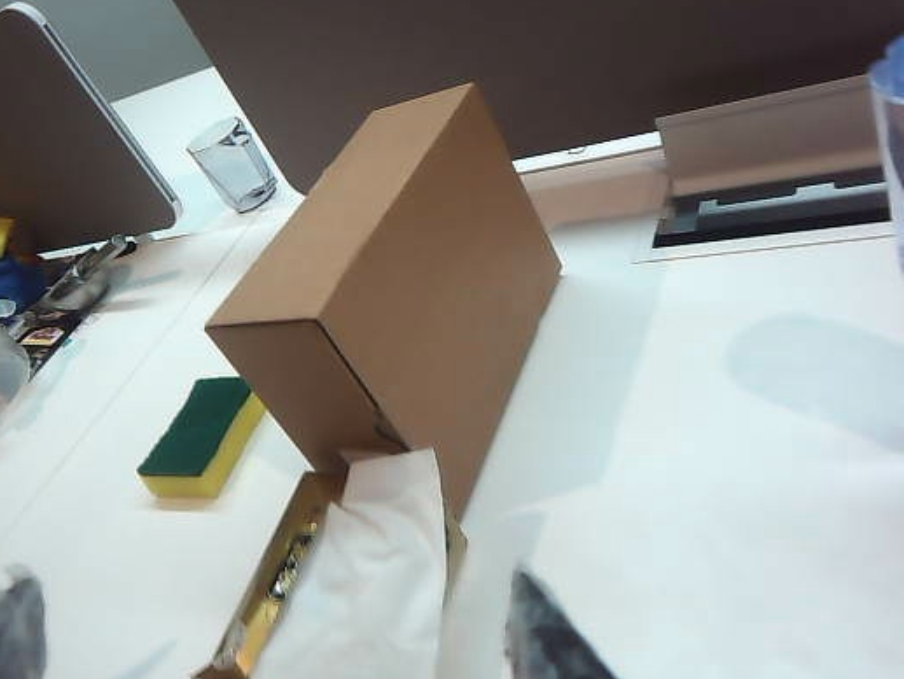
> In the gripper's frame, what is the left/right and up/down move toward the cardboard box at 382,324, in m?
0.018 metres right; 0.172 metres down.
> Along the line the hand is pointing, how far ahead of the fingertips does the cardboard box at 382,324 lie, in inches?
About 11.6 inches.
